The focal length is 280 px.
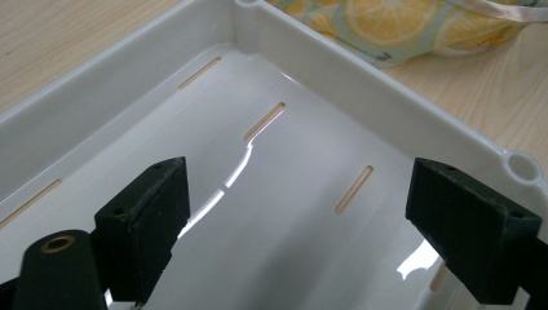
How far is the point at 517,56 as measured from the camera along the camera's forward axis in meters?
0.200

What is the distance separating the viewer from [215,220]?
141 millimetres

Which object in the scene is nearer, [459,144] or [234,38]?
[459,144]

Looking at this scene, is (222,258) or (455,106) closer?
(222,258)

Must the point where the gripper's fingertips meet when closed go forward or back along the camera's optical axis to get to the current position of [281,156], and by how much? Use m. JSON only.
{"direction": "forward", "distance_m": 0.044}

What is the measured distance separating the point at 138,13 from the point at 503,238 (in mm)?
241

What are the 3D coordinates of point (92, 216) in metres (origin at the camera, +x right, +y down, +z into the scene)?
(-0.091, 0.031, 0.140)

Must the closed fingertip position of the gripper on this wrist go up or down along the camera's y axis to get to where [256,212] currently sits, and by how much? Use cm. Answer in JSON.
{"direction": "down", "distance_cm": 2.2}

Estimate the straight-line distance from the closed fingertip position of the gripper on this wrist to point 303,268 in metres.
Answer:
0.051

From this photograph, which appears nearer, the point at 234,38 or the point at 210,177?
the point at 210,177

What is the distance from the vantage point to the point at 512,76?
192mm

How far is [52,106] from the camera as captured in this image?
130 mm

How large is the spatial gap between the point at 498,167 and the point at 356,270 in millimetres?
79

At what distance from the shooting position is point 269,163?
0.155m

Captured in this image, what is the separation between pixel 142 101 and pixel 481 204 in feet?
0.558

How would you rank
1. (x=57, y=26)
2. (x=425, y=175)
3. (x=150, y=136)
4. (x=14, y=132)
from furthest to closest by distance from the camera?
(x=57, y=26) → (x=150, y=136) → (x=14, y=132) → (x=425, y=175)

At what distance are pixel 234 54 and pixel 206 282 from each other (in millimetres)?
139

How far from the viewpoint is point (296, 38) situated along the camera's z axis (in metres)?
0.156

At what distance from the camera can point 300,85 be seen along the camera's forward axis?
0.178 meters

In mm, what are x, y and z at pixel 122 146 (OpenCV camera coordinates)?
(-85, -5, 156)

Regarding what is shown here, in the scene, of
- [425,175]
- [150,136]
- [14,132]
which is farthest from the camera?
[150,136]

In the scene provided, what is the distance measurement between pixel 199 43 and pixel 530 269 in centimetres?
18.5

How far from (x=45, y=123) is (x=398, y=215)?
0.181m

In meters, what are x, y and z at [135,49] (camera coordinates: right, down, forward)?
(-0.073, -0.055, 0.146)

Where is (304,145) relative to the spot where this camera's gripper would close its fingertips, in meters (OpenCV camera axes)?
(0.008, -0.013, 0.048)

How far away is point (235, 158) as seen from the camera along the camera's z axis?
0.156 m

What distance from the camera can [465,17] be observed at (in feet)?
0.579
